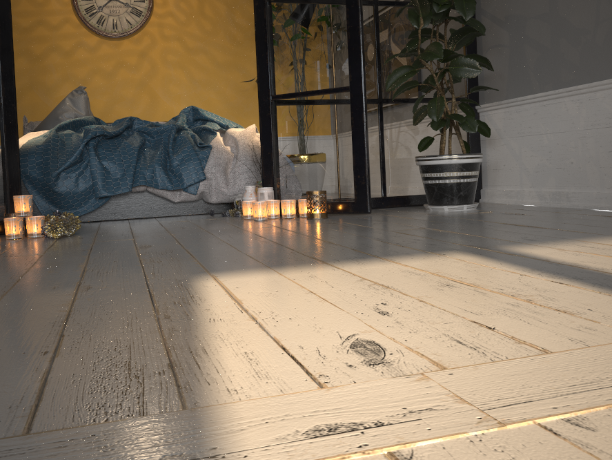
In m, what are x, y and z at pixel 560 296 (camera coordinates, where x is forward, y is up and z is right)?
(1.13, -0.12, 0.46)

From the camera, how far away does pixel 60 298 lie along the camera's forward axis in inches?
52.0

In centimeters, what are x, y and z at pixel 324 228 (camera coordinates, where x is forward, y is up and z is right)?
(256, 1, 8)

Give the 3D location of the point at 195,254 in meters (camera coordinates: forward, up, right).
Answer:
(1.95, -0.08, -0.35)

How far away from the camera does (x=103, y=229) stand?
306 centimetres

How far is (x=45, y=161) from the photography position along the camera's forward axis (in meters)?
3.43

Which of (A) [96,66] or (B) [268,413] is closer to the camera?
(B) [268,413]

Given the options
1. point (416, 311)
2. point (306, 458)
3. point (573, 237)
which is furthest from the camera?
point (573, 237)

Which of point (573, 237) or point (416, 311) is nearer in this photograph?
point (416, 311)

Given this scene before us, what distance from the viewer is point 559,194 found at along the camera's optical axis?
3.15 metres

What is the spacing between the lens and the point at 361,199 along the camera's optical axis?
10.3 feet

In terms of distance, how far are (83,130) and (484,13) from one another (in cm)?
257

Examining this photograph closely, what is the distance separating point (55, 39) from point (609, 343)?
5660mm

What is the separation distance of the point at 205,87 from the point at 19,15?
5.81ft

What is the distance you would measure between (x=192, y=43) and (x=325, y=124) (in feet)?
10.2

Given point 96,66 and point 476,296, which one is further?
point 96,66

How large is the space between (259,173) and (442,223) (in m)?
1.41

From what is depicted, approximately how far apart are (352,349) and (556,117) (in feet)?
8.82

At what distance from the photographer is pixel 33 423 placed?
0.65 meters

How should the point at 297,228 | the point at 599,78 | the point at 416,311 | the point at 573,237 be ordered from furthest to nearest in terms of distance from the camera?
the point at 599,78, the point at 297,228, the point at 573,237, the point at 416,311

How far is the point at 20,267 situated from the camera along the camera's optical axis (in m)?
1.82

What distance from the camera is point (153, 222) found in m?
3.40

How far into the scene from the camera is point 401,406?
0.65 m
